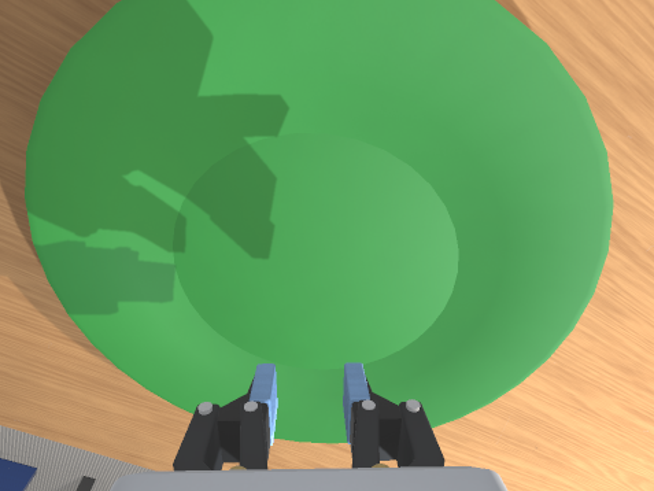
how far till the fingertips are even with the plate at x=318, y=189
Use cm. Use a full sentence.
In the pointing direction, the distance still to close between the jaws and the plate at x=318, y=189 is 3.9 centimeters.

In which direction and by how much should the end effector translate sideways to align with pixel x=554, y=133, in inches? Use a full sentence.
For the fingers to line up with pixel x=554, y=133, the hand should shift 3.3 inches to the right.

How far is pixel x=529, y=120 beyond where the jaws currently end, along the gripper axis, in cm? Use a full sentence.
The remaining forward travel before the fingers are even with pixel x=529, y=120 is 1.0 centimeters.

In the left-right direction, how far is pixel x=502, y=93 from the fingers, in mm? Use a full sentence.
With respect to the gripper tips, the lateral displacement of pixel x=502, y=93 is 63 millimeters to the right.

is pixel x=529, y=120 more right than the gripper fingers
Yep.

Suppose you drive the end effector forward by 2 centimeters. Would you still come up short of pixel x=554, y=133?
Nope.

